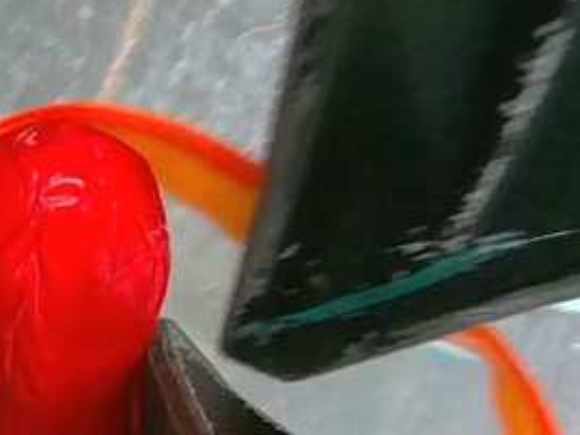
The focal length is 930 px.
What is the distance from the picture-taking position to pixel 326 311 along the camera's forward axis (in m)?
0.130

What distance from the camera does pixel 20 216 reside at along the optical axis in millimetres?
114

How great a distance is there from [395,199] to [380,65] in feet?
0.061

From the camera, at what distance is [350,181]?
0.118m

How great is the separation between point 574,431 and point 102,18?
49.6cm

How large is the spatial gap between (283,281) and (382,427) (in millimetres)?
443

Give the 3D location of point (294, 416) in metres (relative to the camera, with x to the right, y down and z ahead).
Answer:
(0.000, 0.104, 0.499)

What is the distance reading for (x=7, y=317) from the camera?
115mm

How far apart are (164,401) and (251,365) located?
3.1 cm

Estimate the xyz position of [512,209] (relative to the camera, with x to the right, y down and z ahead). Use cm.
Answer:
(2.4, -0.1, 11.6)

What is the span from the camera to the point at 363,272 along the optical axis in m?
0.126

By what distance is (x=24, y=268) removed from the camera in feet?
0.372

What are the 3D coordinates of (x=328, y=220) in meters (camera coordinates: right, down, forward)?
(0.004, 0.000, 0.122)

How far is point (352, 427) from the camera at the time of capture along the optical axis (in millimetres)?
535

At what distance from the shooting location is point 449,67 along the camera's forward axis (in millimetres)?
106

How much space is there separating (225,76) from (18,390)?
335 mm

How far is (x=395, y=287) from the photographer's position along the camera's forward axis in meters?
0.126

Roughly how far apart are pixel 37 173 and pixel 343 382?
16.77 inches
